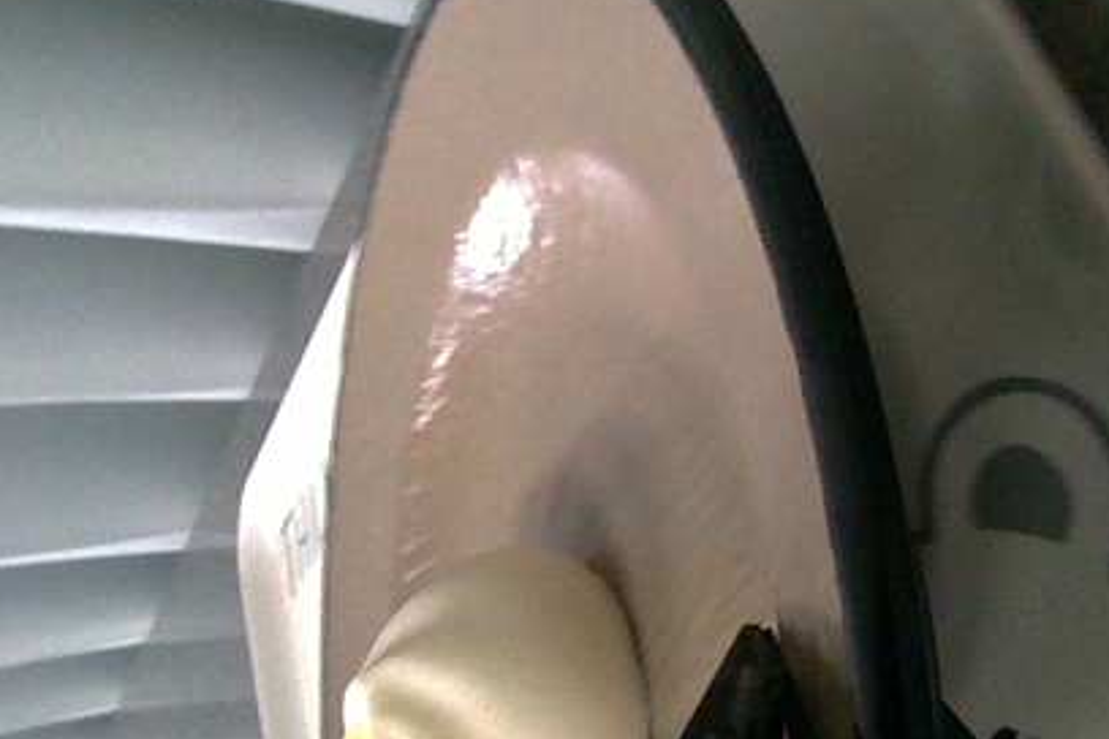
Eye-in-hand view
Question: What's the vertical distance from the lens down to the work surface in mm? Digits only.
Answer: 119

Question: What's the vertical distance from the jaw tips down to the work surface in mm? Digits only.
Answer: 54

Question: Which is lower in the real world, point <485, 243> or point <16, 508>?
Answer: point <485, 243>

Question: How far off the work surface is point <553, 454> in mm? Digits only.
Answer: 27

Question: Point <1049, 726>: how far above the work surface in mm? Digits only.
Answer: 0

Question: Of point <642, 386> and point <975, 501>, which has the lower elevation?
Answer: point <975, 501>

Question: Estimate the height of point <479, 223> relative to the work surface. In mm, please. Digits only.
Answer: 37

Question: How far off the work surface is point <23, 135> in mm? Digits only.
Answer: 94

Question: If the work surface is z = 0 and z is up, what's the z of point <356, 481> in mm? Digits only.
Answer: 41

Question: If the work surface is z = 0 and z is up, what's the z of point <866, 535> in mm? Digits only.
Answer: 67

